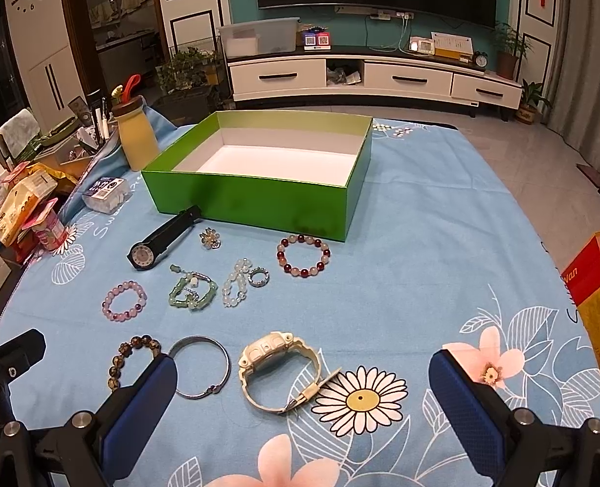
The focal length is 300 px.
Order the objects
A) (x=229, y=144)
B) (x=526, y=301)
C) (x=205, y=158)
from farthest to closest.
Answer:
1. (x=229, y=144)
2. (x=205, y=158)
3. (x=526, y=301)

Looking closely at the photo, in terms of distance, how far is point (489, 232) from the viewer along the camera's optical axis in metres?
0.335

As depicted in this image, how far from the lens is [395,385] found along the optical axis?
8.55 inches

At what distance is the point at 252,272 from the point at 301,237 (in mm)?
70

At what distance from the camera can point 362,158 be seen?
1.187 ft

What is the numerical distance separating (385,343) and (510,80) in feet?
7.952

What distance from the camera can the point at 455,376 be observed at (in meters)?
0.083

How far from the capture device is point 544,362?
20.5 centimetres

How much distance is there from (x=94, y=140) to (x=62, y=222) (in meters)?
0.189

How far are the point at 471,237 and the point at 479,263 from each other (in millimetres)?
43

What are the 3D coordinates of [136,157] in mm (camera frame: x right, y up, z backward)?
(-311, 171, -500)

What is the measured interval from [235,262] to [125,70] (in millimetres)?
3544

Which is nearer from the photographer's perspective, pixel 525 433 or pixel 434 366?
pixel 525 433

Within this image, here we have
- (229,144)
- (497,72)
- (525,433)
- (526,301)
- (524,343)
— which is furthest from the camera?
(497,72)

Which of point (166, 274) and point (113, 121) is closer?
point (166, 274)

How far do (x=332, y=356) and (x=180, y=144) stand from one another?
37.4 cm

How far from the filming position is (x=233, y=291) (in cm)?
29.8

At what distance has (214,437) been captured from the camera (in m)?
0.194

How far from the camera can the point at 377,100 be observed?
1.825 meters

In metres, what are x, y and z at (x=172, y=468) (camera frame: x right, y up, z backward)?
(-0.103, -0.175, -0.173)

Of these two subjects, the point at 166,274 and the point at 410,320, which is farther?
the point at 166,274

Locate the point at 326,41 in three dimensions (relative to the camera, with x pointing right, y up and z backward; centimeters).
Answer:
(16.0, 127.2, -157.5)

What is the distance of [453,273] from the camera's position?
29.4 cm
